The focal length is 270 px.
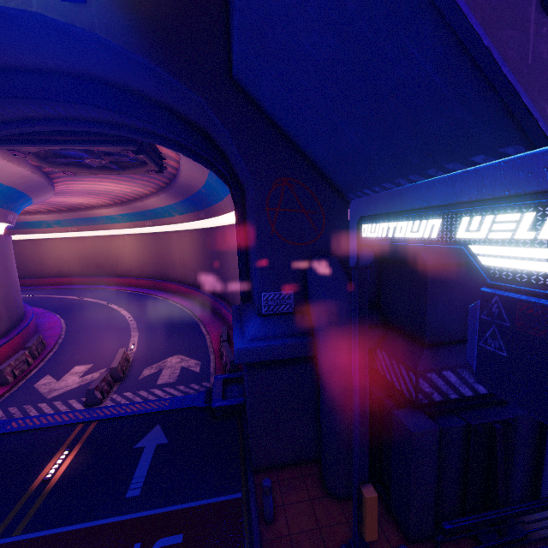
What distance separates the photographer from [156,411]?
11.1m

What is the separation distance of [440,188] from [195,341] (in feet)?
60.1

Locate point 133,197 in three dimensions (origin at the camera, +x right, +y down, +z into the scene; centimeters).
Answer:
(-1592, -866, 3097)

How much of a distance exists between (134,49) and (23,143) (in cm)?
829

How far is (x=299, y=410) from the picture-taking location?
7.92 m

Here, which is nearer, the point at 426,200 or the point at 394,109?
the point at 426,200

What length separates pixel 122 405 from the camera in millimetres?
11633

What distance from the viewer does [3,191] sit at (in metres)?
16.1

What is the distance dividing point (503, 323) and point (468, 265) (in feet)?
17.3

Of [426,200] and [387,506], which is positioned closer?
[426,200]

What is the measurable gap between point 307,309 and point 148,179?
21029 millimetres

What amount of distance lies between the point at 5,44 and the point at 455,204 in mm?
11035

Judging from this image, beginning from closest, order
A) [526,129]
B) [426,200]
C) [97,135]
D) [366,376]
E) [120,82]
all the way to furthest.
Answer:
[426,200] < [526,129] < [366,376] < [120,82] < [97,135]

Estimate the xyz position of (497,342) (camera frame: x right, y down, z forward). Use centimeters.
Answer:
(160, 49, 196)

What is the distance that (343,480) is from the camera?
22.7 ft

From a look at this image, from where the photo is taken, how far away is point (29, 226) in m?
42.8

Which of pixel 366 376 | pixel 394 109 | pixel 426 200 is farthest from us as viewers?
pixel 366 376

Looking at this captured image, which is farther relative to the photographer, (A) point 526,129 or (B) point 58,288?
(B) point 58,288

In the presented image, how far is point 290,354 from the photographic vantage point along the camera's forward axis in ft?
24.0

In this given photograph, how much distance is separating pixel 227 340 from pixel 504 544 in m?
13.3

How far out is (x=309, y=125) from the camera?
5.96 m

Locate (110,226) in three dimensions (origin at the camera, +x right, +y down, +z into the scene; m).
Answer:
(-23.92, -6.93, 39.97)

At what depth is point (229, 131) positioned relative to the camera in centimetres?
696
